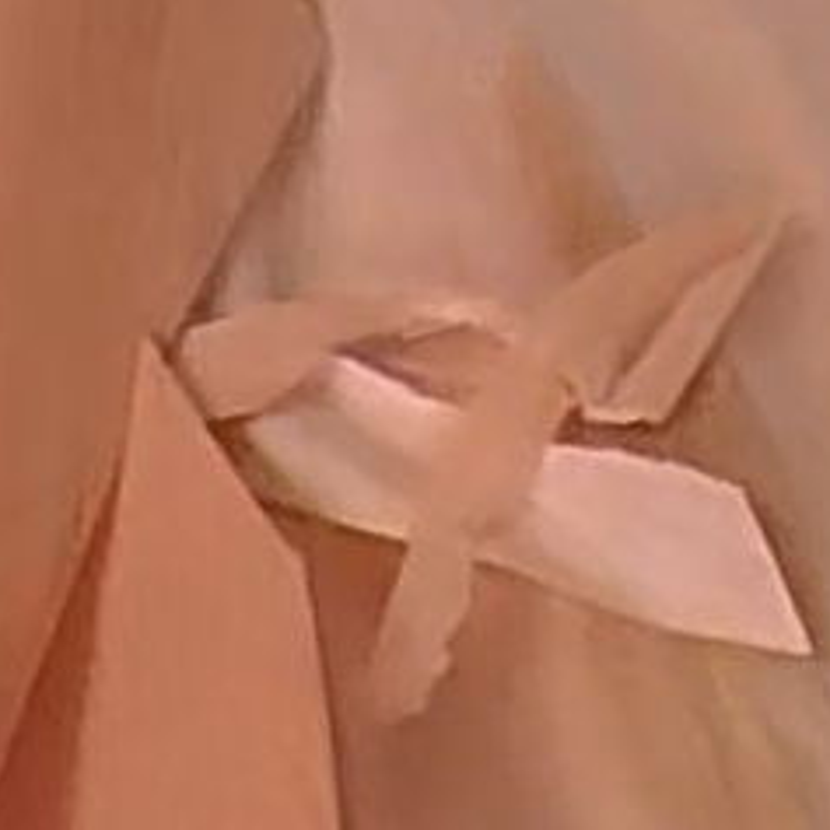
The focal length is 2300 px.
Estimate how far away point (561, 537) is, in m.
0.492
